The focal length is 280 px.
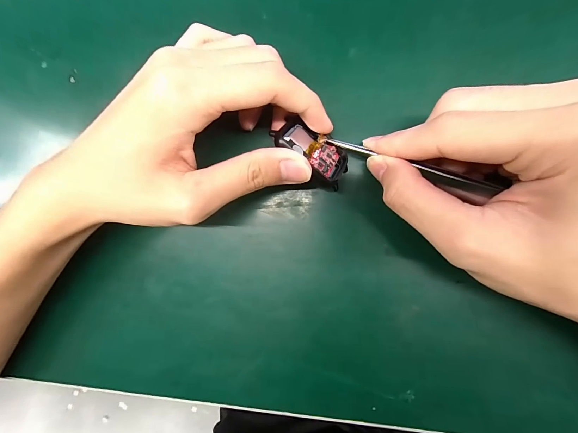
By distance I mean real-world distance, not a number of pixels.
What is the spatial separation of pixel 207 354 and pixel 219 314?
0.031m

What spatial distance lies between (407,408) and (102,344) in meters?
0.221

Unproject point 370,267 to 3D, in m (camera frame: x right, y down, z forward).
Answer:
(0.053, 0.033, 0.181)

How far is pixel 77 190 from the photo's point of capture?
146 millimetres

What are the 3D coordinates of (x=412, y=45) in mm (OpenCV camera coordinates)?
(78, -108, 176)

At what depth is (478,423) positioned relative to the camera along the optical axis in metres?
0.172

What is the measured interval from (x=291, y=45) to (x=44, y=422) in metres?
1.580

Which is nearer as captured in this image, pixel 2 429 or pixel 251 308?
pixel 251 308

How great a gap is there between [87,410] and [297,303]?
4.165 feet

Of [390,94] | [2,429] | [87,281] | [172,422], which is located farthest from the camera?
[2,429]

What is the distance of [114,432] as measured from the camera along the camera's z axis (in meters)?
0.992

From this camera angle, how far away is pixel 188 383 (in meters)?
0.201

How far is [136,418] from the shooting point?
39.22 inches

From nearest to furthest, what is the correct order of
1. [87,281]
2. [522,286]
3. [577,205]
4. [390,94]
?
[577,205], [522,286], [390,94], [87,281]

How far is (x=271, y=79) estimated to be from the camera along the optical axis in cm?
13.4

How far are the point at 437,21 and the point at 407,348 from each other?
207 mm

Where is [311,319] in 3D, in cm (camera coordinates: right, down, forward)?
(1.5, 6.9, 18.7)

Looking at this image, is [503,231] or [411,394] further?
[411,394]

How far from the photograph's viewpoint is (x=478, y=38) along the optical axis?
0.172m

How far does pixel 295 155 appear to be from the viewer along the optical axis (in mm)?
145

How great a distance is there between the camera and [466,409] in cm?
17.3

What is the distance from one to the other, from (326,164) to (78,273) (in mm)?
187

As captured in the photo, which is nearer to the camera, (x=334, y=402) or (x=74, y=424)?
(x=334, y=402)
